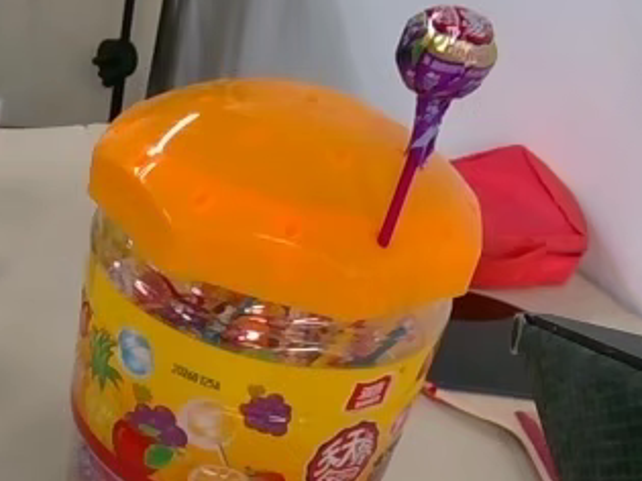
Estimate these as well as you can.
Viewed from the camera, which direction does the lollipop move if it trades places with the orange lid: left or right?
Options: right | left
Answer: left
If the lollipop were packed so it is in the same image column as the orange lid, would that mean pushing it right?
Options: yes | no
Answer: no
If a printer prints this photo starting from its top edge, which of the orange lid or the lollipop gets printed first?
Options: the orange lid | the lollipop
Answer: the lollipop
